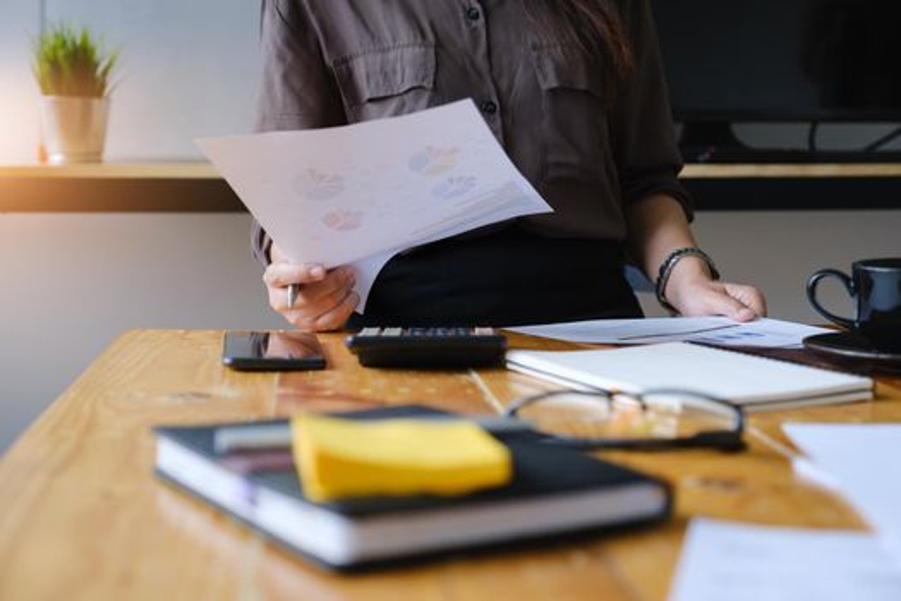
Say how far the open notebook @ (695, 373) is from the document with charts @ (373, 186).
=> Estimated: 32.7 cm.
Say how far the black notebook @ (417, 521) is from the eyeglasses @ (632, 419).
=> Estimated: 28.9 cm.
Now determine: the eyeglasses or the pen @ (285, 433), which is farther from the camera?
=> I'd go with the eyeglasses.
